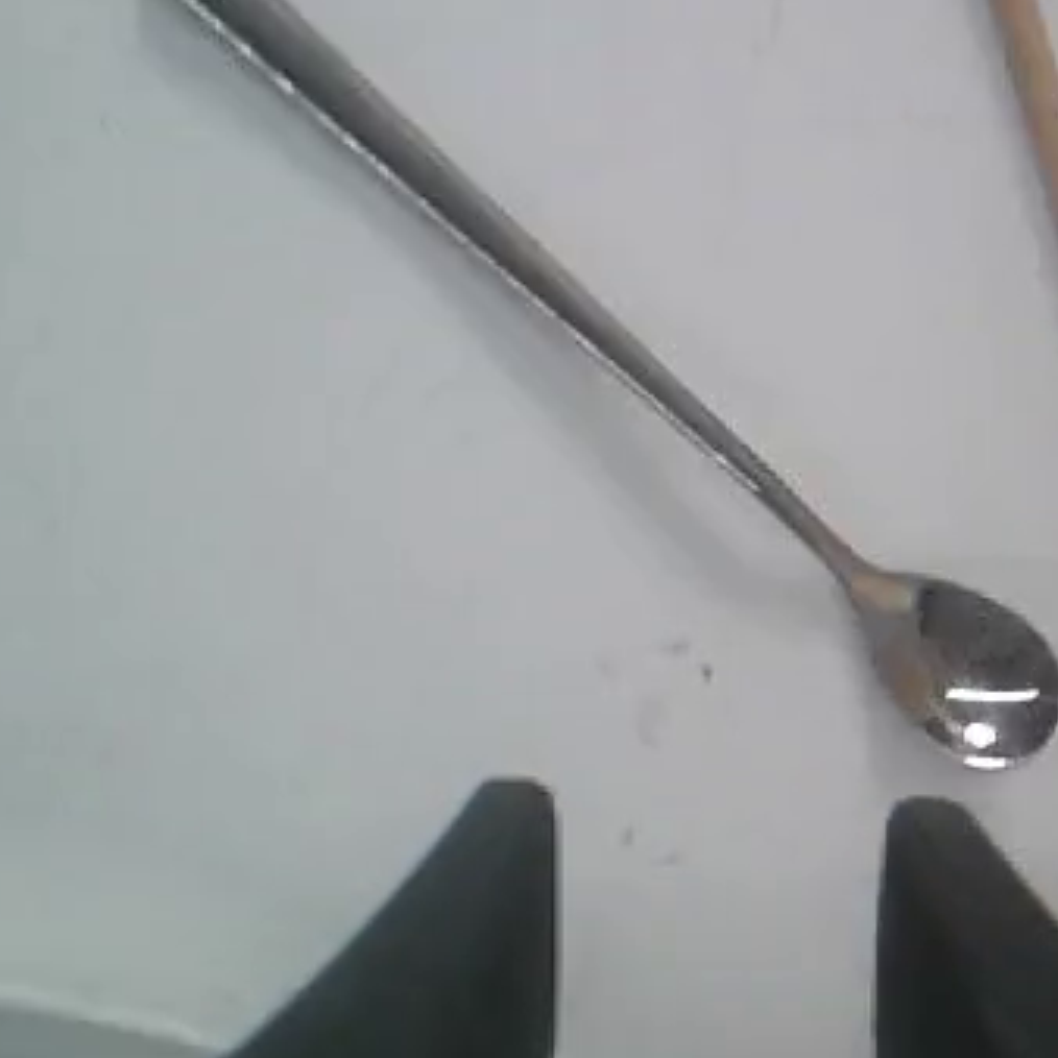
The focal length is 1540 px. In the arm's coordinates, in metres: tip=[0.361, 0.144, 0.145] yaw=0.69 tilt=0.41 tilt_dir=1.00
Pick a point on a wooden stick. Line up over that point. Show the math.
Wooden stick: at (1040, 86)
Spot straight below the gripper: (396, 566)
Error right in the picture ≈ 0.116 m
Error up in the picture ≈ 0.077 m
Picture right, in the arm's axes = (cos(yaw), sin(yaw)) = (cos(0.69), sin(0.69)) = (0.771, 0.637)
Picture up, in the arm's axes = (-sin(yaw), cos(yaw)) = (-0.637, 0.771)
Move = error right * picture right + error up * picture up = 0.116 * (0.771, 0.637) + 0.077 * (-0.637, 0.771) = (0.040, 0.133) m
New position = tip + move = (0.361, 0.144) + (0.040, 0.133) = (0.401, 0.277) m
Length of the move = sqrt(0.040^2 + 0.133^2) = 0.139 m
Lined up already (within 0.02 m)? 0.139 >= 0.02, so no
